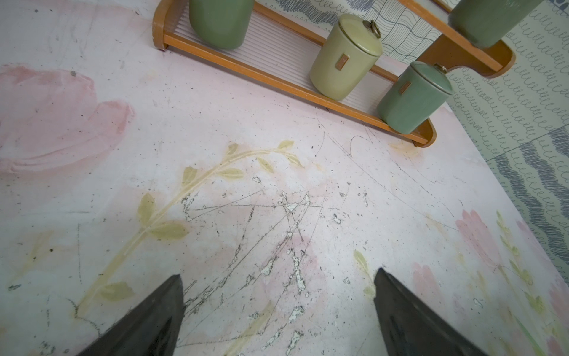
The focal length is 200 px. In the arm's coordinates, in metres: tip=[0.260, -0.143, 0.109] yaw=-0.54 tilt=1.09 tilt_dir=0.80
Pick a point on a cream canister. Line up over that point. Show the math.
Cream canister: pixel (341, 61)
Spot straight below the gripper: (235, 297)
Error right in the picture ≈ 0.100 m
Error up in the picture ≈ 0.270 m
Picture right, in the arm's axes = (cos(yaw), sin(yaw)) = (cos(-0.54), sin(-0.54)) = (0.858, -0.514)
Picture up, in the arm's axes = (-sin(yaw), cos(yaw)) = (0.514, 0.858)
Move = error right × picture right + error up × picture up = 0.100 × (0.858, -0.514) + 0.270 × (0.514, 0.858) = (0.225, 0.180) m
New position = tip + move = (0.260, -0.143) + (0.225, 0.180) = (0.485, 0.037) m
Length of the move = √(0.225² + 0.180²) = 0.288 m
Lined up before the move (within 0.02 m)? 0.288 ≥ 0.02, so no
